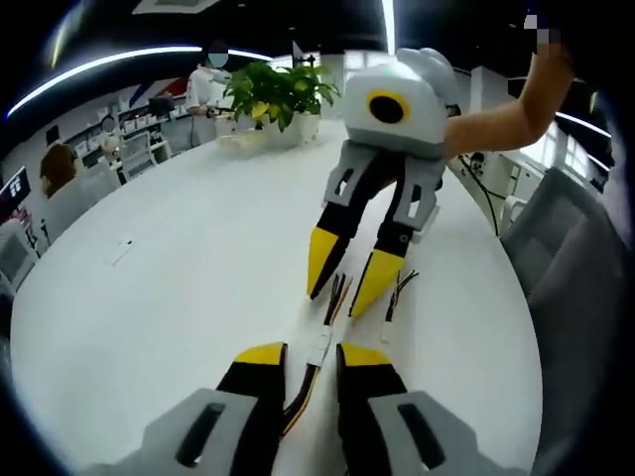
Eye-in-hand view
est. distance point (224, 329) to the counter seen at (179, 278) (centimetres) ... 9.6
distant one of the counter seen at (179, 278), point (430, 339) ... counter seen at (179, 278)
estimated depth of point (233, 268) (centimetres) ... 21.5
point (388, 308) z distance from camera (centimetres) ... 17.2
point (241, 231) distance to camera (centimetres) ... 26.9
